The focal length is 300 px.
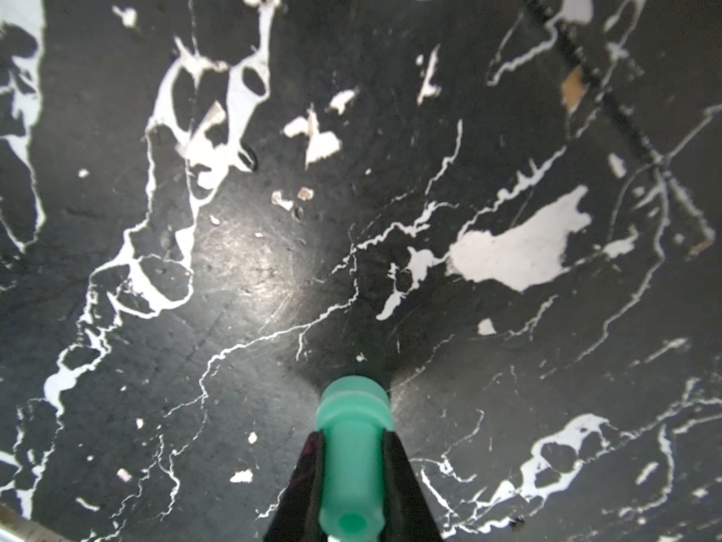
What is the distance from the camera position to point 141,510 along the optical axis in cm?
12.3

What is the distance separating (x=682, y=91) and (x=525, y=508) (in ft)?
0.44

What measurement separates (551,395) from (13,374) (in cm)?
18.2

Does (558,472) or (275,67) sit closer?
(275,67)

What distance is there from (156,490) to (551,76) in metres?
0.18

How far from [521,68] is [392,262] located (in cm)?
5.1

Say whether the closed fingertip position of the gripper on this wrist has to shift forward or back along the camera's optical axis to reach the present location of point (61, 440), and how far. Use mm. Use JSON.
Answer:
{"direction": "forward", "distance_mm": 17}

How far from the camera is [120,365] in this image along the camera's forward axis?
0.332 ft

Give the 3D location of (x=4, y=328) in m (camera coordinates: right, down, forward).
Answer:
(-0.115, 0.017, 0.096)

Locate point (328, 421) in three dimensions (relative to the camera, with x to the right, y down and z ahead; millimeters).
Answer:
(-10, 43, 92)

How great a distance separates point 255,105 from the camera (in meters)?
0.07

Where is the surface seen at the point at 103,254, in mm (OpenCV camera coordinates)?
(-75, -4, 87)

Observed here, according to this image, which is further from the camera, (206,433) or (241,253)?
(206,433)

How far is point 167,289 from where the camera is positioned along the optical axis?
0.09 metres

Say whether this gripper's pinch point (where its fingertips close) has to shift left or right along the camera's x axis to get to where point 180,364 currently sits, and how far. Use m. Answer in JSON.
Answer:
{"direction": "left", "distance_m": 0.060}

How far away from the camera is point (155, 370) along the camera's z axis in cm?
10.1

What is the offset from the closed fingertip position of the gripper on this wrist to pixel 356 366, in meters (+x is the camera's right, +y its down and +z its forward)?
(-0.001, -0.024, 0.001)

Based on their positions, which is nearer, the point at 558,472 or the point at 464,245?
the point at 464,245

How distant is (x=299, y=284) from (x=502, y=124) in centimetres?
6.5

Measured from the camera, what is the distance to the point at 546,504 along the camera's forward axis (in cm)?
11.6

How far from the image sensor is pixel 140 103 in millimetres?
73

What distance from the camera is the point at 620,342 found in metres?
0.09

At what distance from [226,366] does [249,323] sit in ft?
0.06

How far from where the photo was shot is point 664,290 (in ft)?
0.28

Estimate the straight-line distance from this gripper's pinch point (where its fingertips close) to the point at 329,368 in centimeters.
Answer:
2.5
